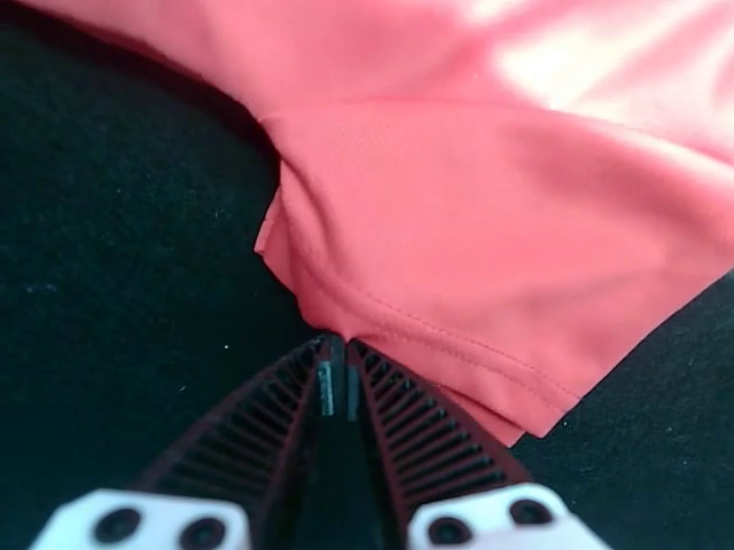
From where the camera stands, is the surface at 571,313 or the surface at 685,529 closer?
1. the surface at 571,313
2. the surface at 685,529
1
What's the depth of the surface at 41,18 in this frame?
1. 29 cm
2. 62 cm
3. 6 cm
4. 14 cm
4
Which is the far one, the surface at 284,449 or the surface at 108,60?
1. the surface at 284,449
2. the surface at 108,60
2
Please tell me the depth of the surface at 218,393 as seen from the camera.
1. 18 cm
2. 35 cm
1
